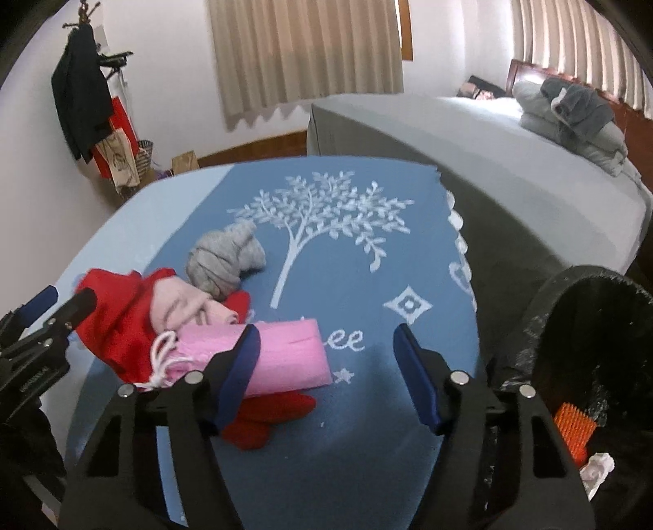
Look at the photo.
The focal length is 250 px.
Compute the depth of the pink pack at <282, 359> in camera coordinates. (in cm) 11.8 cm
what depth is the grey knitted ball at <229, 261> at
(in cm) 16.3 cm
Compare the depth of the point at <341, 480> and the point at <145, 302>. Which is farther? the point at <145, 302>
